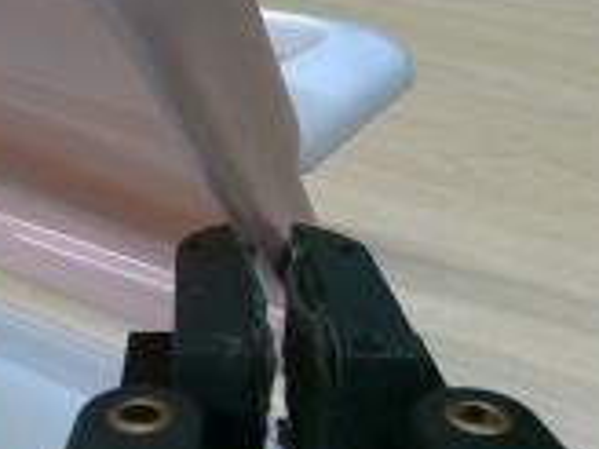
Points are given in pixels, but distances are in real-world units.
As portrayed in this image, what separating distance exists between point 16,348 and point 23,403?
1.6 centimetres

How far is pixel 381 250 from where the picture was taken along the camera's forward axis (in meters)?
0.371

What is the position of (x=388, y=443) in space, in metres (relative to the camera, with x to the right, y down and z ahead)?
(0.008, 0.021, 0.078)

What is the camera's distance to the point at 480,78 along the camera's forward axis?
44.0cm

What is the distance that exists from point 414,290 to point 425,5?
0.204m

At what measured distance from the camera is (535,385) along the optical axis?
0.325 m

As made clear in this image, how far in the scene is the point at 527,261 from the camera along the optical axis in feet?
1.190

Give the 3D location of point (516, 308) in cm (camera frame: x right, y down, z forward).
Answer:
(9.0, 3.6, 34.8)

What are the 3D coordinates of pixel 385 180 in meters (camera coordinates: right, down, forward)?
(0.040, -0.021, 0.398)

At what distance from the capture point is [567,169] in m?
0.395

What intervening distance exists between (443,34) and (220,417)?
1.374ft

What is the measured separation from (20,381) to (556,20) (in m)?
0.367

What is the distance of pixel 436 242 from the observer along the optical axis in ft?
1.222

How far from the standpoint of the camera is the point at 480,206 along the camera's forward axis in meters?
0.384

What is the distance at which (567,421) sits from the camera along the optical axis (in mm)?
315

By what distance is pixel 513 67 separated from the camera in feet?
1.456
